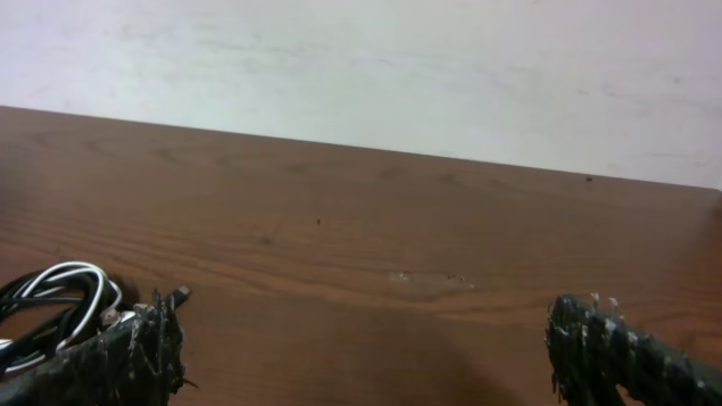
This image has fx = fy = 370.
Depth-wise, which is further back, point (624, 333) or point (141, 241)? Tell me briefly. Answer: Point (141, 241) is farther.
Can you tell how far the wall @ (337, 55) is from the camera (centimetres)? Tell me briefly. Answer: About 55.0 cm.
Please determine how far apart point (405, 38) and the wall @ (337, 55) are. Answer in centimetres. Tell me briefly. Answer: Roughly 10.3 cm.
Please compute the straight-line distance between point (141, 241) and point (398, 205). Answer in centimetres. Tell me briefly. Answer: The distance is about 29.0 cm.
